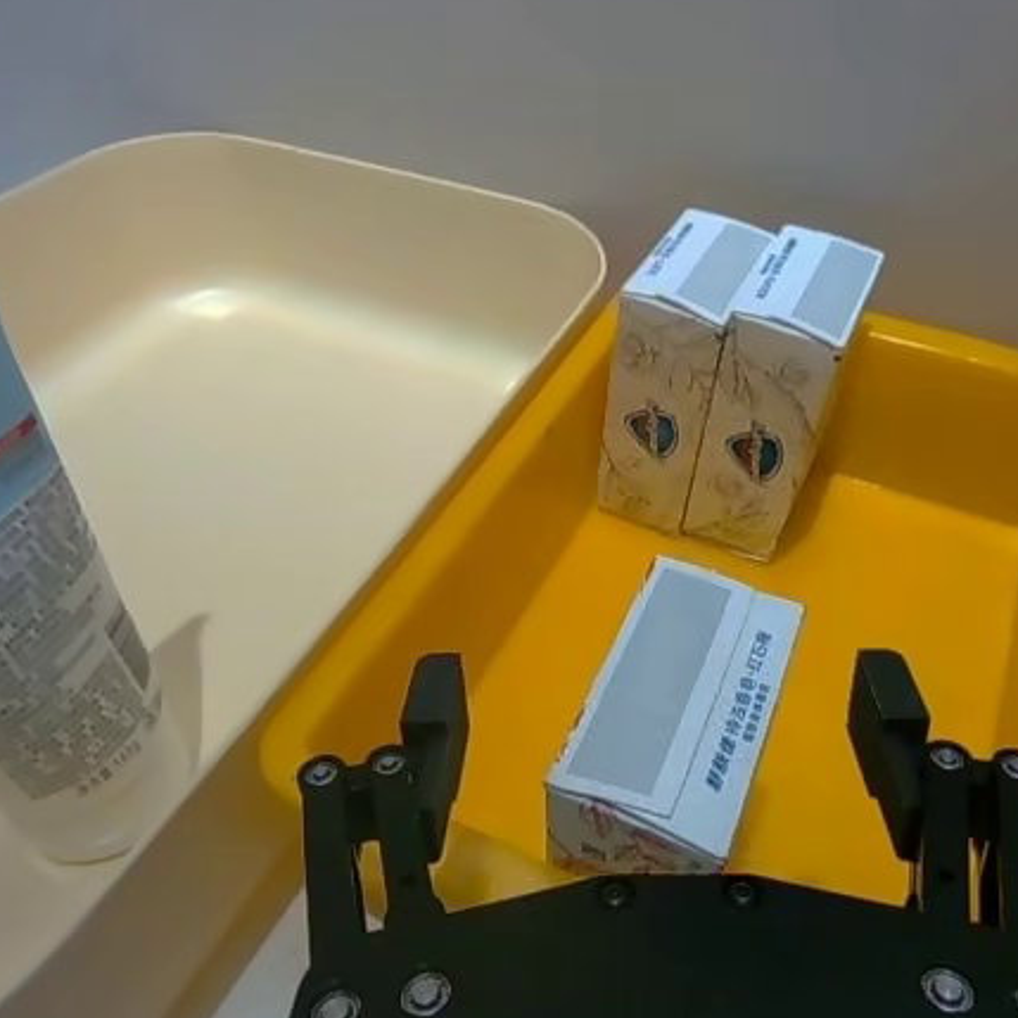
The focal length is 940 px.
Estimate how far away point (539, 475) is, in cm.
29.6
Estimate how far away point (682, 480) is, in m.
0.33
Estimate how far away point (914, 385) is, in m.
0.34
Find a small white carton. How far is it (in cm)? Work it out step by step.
Location: (649, 786)
Edges: (586, 703), (757, 758)
Size in pixels = √((757 - 586)² + (758 - 703)²) = 180 px
True size ≈ 3.4 cm
Depth = focal length × true size / size in pixels = 940 × 3.4 / 180 = 17.8 cm
